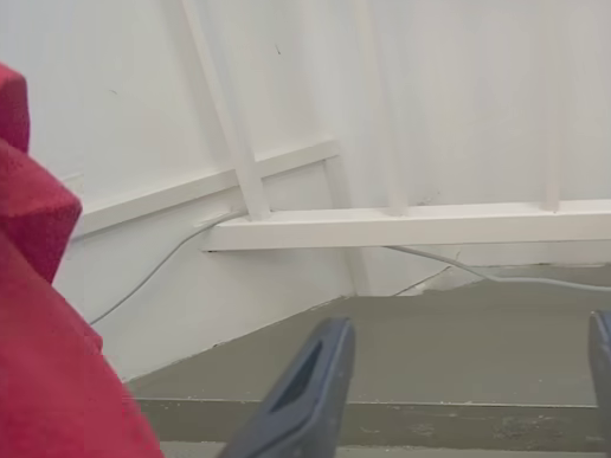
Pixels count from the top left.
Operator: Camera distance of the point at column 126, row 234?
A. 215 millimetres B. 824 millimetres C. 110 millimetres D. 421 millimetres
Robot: B
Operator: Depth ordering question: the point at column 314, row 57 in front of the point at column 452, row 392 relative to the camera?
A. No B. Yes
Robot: A
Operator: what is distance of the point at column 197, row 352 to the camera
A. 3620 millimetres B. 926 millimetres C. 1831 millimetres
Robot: B
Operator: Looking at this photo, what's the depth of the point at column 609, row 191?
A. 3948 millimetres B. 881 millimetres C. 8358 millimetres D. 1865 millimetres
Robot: B
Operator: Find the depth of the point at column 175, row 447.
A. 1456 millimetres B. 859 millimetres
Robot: B
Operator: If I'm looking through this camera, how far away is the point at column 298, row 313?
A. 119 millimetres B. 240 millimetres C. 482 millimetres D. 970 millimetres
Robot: D
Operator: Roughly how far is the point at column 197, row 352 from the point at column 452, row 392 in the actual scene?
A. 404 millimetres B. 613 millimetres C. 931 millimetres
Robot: A
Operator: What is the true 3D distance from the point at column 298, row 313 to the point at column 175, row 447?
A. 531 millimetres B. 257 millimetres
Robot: B
